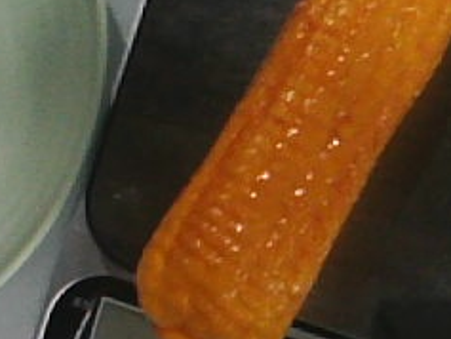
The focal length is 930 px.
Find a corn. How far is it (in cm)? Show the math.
Pixel: (229, 269)
Edge pixels: (252, 83), (378, 159)
Span in pixels = √((378 - 252)² + (159 - 83)²) = 147 px
Real span ≈ 3.6 cm
Depth = focal length × real span / span in pixels = 930 × 3.6 / 147 = 22.8 cm
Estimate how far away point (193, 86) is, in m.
0.28
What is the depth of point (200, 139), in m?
0.27
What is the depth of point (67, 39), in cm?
31.7
